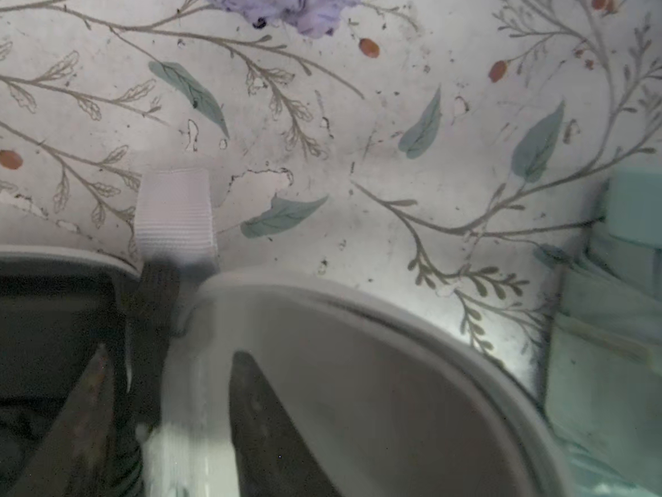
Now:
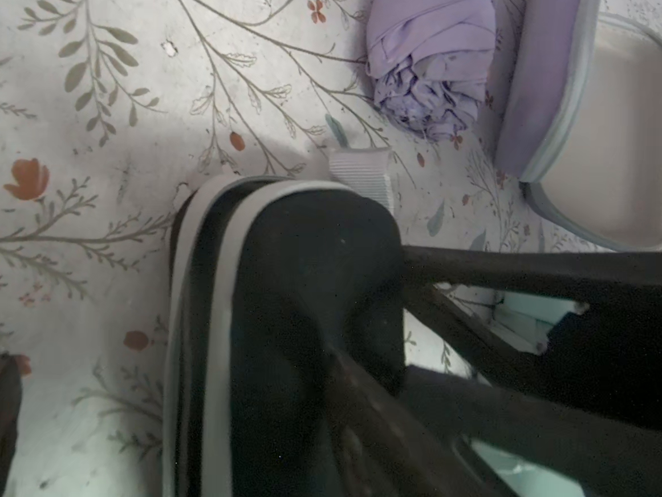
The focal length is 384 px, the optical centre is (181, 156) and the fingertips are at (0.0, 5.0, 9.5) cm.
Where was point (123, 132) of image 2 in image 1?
out of view
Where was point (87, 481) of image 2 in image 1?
out of view
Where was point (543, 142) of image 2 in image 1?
out of view
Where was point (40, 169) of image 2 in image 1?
out of view
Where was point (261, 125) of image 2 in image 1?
[41, 124]
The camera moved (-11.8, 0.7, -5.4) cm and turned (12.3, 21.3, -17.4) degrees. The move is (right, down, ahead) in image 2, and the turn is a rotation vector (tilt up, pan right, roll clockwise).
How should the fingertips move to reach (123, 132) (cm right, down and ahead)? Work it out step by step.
Same point in image 1: out of view, so can't triangulate
Depth ≈ 12.6 cm
Right of the camera = (x − centre x) × depth / focal length = (123 − 181) × 12.6 / 384 = -1.9 cm
Down from the camera = (y − centre y) × depth / focal length = (132 − 156) × 12.6 / 384 = -0.8 cm
Offset = (right, down, depth) − fingertips = (-1.9, -0.8, 12.6) − (0.0, 5.0, 9.5) = (-1.9, -5.8, 3.1) cm
Would closing now pinch that exact spot? no
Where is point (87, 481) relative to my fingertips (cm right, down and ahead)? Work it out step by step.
Same point in image 1: out of view, so can't triangulate
Depth ≈ 10.9 cm
Right of the camera ≈ -2.6 cm
Down from the camera ≈ 8.7 cm
Offset = (right, down, depth) − fingertips = (-2.6, 8.7, 10.9) − (0.0, 5.0, 9.5) = (-2.6, 3.7, 1.4) cm
Would closing now pinch that exact spot? no
